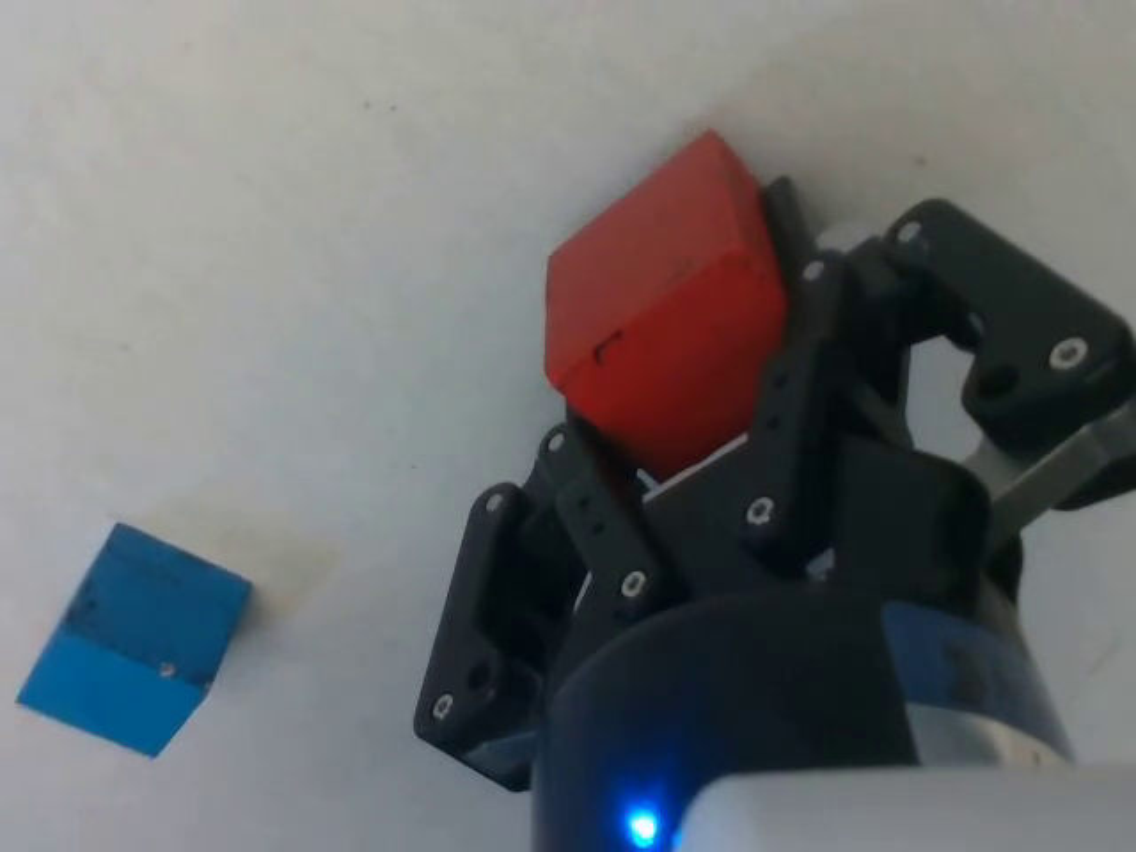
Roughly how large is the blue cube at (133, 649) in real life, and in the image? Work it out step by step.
Actual span ≈ 6.6 cm
Opposite edges: (92, 733), (184, 551)
Span in pixels = √((184 - 92)² + (733 - 551)²) = 204 px
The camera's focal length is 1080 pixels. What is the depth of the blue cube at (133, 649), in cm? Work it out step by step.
Distance from the camera = focal length × actual span / span in pixels = 1080 × 6.6 / 204 = 34.9 cm
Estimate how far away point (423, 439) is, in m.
0.34
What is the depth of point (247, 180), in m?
0.29
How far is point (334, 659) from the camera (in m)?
0.41
